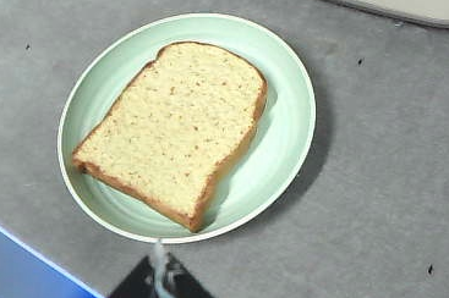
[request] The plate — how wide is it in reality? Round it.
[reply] roughly 20 centimetres
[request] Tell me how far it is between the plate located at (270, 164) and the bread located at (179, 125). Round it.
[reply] roughly 7 centimetres
